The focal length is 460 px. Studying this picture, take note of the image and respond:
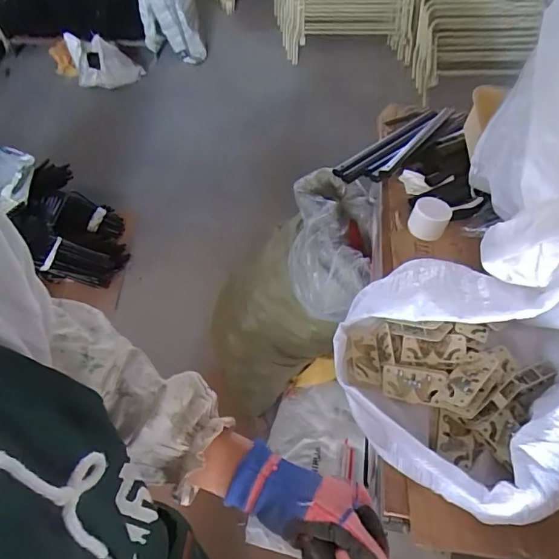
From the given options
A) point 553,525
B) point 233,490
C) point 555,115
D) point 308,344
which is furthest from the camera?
point 308,344

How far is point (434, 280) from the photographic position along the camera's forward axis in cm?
61.9

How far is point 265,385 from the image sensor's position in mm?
1431

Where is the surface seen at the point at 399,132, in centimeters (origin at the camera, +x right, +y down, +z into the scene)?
(27.0, -33.1, 103.6)

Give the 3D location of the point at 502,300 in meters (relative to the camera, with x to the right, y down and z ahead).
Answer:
(0.271, 0.026, 0.562)

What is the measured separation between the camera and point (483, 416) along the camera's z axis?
1.792 ft

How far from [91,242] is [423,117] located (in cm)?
159.1

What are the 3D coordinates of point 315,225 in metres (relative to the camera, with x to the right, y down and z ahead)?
(0.097, -0.146, 1.244)

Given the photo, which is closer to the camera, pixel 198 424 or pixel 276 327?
pixel 198 424

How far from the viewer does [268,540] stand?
1.257m

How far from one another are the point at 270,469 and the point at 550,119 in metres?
0.522

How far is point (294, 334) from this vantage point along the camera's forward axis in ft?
4.311

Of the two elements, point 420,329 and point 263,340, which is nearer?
point 420,329

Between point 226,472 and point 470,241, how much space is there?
59.1 centimetres

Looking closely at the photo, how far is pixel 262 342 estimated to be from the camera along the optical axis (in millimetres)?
1384

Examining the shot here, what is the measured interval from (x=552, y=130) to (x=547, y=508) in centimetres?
42.6

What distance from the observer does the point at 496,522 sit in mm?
479

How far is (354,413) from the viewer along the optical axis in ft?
1.842

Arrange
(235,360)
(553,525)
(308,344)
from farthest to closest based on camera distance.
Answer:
(235,360) > (308,344) > (553,525)

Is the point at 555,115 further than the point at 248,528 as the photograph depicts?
No

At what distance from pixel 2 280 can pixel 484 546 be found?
523 mm

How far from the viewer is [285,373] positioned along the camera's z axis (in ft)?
4.630

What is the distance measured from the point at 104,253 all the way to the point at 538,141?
5.939ft
